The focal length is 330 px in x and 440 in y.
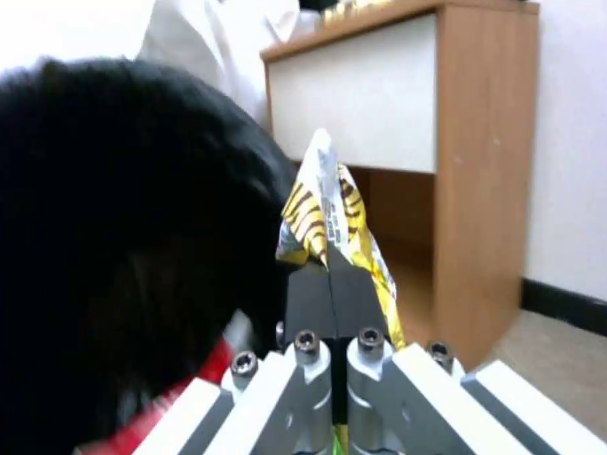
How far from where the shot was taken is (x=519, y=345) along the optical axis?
1.893 feet

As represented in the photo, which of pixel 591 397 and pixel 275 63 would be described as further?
pixel 275 63

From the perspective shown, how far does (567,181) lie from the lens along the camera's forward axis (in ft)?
1.905

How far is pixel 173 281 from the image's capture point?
27.8 cm

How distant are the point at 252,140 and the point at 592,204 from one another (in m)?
0.648

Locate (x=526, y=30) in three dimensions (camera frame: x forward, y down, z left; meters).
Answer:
(0.512, -0.232, -0.351)

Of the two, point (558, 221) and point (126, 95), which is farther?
point (558, 221)

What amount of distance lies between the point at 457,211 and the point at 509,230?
19.1cm

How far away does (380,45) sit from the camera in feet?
1.442

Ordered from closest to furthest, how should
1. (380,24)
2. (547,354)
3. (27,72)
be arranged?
(27,72), (380,24), (547,354)

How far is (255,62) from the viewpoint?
0.732 metres

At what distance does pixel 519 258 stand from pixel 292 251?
0.629 metres

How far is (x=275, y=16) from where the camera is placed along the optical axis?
75.2 cm

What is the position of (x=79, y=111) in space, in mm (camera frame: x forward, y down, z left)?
(204, -55, 142)

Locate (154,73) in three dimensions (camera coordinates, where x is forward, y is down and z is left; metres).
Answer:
(0.190, -0.068, 0.088)

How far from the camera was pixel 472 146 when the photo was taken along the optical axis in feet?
1.483

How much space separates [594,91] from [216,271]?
0.636 m

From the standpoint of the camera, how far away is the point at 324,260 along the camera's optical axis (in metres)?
0.130

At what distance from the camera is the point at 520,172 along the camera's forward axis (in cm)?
56.9

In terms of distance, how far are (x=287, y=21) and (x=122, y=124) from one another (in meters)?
0.647

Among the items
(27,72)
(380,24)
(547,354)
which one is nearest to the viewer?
(27,72)

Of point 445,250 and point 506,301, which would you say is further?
point 506,301

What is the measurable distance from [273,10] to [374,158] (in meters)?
0.435
